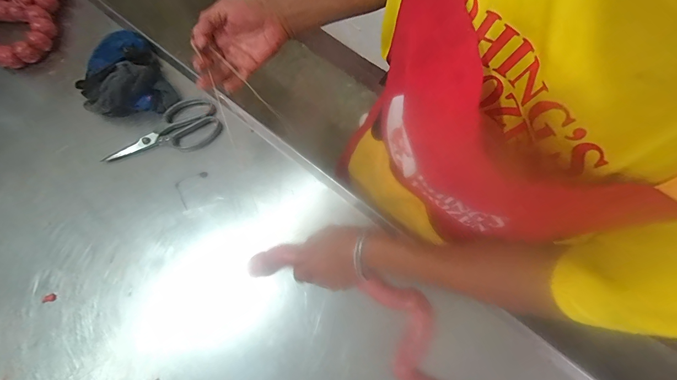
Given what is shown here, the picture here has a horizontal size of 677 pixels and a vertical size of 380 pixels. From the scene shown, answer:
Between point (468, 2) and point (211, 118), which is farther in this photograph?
point (211, 118)

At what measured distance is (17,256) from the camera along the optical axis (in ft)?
1.689

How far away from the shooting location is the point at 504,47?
0.643ft

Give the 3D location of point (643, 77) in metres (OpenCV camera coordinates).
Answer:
(0.141, -0.052, 0.144)

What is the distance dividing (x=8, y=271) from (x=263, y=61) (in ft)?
1.758

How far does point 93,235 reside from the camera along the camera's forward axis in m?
0.513

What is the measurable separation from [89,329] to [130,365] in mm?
86

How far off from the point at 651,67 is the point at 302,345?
0.460 m

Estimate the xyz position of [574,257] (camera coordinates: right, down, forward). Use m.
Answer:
(0.215, 0.062, 0.284)

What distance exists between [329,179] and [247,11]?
0.869 feet

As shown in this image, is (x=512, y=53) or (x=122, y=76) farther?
(x=122, y=76)

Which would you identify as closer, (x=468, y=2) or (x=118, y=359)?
(x=468, y=2)

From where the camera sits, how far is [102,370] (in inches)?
17.84

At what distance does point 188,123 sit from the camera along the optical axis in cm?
54.3

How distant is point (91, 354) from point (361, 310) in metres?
0.405

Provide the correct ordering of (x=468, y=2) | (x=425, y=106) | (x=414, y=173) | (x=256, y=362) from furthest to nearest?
(x=256, y=362) > (x=414, y=173) > (x=425, y=106) > (x=468, y=2)

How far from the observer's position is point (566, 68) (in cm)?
16.6

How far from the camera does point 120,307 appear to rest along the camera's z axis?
18.88 inches

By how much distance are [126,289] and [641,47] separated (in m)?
0.622

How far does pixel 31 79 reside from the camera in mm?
616

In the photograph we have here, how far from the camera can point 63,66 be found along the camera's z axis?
0.636 metres

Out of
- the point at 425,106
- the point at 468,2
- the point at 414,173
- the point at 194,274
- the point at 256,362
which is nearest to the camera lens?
the point at 468,2

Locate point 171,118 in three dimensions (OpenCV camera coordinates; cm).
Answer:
(-29.6, -12.7, 55.2)
